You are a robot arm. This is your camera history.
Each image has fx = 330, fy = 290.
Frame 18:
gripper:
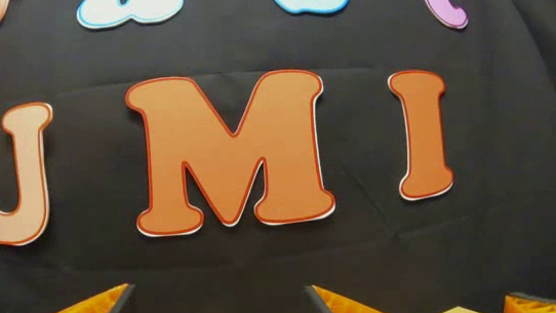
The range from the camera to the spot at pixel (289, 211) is 60.8 cm.
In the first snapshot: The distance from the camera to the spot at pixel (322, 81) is 62.8 cm.
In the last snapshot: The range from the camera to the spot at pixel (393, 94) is 66.3 cm.
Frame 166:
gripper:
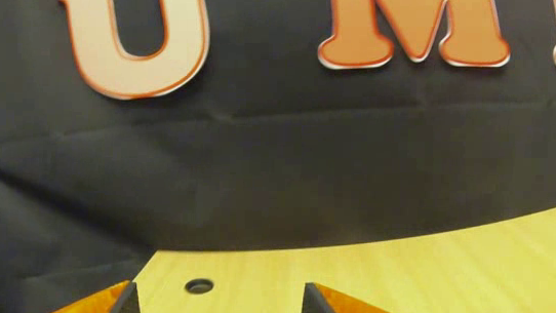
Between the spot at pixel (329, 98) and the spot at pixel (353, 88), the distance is 4.7 cm.
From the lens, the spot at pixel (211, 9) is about 50.2 cm away.
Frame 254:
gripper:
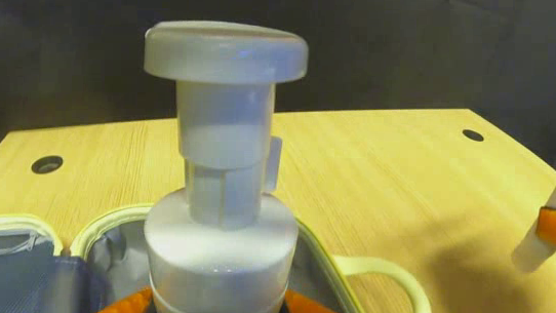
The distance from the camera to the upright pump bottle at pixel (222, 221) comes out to 9.0 cm.
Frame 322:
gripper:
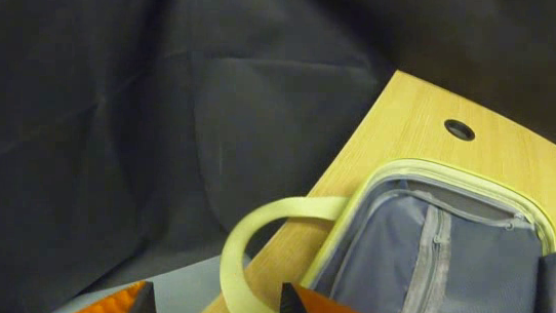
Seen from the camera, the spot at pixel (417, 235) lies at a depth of 31.6 cm.
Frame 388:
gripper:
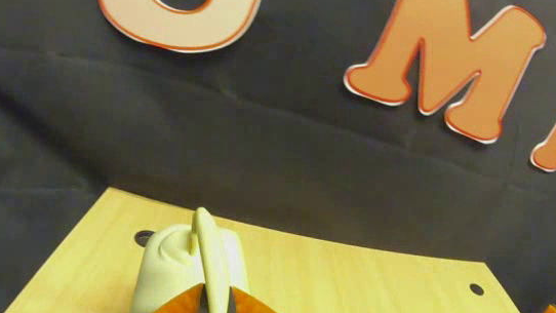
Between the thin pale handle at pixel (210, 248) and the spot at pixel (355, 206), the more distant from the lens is the spot at pixel (355, 206).
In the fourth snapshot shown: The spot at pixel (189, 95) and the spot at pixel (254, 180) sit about 29.2 cm from each other.
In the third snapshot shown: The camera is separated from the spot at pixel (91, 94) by 50.4 cm.
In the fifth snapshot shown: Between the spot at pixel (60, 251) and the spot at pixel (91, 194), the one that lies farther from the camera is the spot at pixel (91, 194).
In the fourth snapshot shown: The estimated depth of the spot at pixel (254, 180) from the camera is 83.5 cm.
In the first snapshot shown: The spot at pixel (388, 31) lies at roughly 66.5 cm from the camera.
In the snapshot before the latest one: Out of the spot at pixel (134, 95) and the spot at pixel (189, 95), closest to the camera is the spot at pixel (134, 95).
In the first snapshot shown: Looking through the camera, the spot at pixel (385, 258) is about 66.2 cm away.
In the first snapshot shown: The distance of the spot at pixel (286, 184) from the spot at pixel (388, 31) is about 44.9 cm.
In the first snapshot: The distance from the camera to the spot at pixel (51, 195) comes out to 50.4 cm.
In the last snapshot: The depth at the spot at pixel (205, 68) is 54.3 cm.
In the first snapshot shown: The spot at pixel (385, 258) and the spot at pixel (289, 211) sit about 26.3 cm from each other.
